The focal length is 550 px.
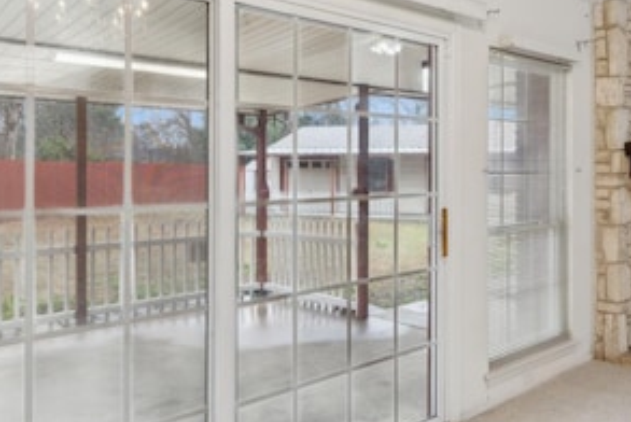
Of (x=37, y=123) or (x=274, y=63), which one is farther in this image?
(x=274, y=63)

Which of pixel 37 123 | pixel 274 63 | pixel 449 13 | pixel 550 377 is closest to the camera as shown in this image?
pixel 37 123

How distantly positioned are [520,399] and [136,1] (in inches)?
118

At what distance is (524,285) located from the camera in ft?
12.1

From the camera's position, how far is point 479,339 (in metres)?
3.18

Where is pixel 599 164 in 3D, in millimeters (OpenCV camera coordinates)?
(2165, -350, 3812)

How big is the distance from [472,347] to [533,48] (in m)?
1.93

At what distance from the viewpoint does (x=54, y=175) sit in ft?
6.95

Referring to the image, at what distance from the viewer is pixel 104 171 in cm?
220

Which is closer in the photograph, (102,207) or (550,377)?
(102,207)

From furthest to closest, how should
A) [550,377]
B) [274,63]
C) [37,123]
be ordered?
1. [550,377]
2. [274,63]
3. [37,123]

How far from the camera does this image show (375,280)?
282cm

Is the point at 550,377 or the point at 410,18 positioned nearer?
the point at 410,18

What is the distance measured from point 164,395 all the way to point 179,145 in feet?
3.20

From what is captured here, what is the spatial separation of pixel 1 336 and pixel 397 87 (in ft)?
6.31

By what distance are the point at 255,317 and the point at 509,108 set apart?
2128 mm

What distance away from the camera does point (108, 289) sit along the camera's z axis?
7.33ft

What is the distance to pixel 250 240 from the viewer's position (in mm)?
2479

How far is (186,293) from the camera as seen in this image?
2.36m

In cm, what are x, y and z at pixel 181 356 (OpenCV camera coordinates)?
(-49, 57, 238)

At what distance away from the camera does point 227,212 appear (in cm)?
233

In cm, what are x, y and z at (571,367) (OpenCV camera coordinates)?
(187, 114, 374)

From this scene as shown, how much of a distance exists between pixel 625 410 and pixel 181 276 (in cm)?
264
